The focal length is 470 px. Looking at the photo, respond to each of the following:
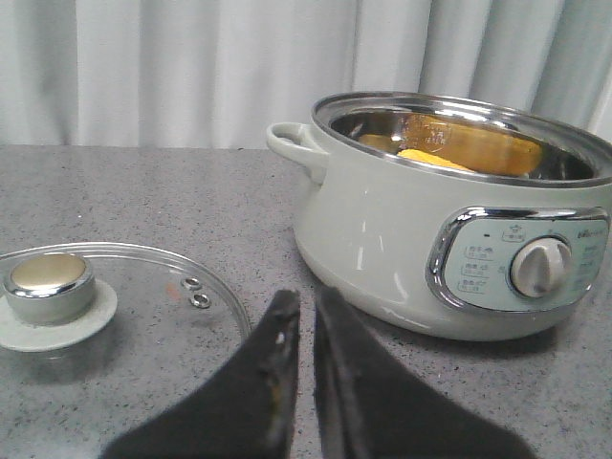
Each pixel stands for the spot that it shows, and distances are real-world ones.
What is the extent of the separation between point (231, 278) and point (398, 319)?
147 mm

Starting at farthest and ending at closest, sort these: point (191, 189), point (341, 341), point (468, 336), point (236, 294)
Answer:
1. point (191, 189)
2. point (236, 294)
3. point (468, 336)
4. point (341, 341)

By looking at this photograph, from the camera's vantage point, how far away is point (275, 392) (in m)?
0.068

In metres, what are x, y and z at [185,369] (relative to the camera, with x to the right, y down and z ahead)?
(-0.078, 0.103, 0.307)

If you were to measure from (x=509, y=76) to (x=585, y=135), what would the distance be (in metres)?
0.398

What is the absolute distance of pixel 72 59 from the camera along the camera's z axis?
601 mm

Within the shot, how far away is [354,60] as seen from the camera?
2.223 feet

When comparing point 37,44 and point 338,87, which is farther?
point 338,87

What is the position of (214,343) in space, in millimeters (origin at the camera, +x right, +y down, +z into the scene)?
(-64, 93, 330)

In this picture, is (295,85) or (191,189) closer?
(191,189)

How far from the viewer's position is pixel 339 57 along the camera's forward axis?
65.4 cm

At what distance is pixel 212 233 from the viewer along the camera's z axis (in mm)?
468

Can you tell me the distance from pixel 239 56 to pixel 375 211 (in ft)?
1.346

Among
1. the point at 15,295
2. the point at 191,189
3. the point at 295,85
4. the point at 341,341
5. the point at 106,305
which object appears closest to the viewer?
the point at 341,341

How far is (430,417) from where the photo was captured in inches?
2.37

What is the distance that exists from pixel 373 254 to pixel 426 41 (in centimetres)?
48.6

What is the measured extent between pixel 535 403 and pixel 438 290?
0.102 m

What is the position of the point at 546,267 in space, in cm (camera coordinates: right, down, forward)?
(14.2, 3.4, 28.2)

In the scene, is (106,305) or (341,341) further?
(106,305)

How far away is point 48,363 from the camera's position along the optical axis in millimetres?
299

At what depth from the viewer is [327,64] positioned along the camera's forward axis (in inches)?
25.55

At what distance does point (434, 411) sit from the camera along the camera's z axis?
62 mm

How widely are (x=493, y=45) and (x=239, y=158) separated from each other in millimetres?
429
